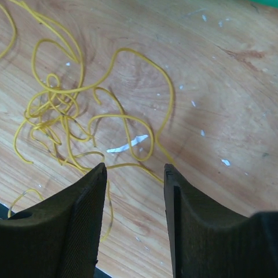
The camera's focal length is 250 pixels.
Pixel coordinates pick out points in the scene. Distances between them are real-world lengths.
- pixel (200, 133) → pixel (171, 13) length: 8.2 centimetres
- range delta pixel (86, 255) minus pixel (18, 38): -9.3 centimetres
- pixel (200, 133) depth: 17.2 centimetres
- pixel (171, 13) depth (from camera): 16.0 centimetres
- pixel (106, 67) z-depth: 17.7 centimetres
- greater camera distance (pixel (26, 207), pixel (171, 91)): pixel (26, 207)
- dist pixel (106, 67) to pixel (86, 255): 12.6 centimetres
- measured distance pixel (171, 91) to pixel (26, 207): 15.9 centimetres
